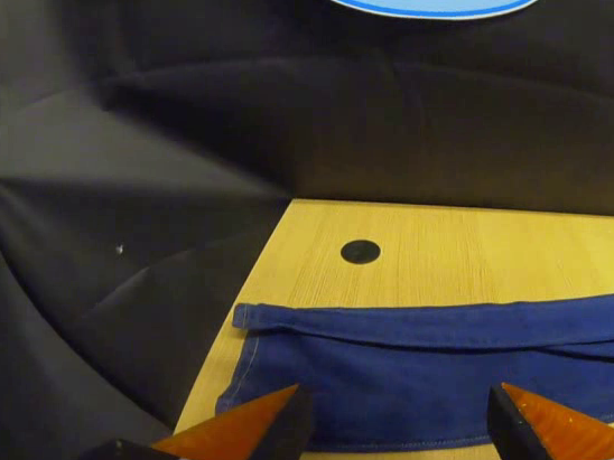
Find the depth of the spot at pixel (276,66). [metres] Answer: 0.386
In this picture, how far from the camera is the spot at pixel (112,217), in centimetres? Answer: 50.2
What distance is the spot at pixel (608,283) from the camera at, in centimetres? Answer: 34.8
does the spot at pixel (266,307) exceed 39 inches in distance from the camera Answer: No
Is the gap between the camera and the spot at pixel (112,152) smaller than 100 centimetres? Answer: Yes
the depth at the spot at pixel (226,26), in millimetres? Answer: 351
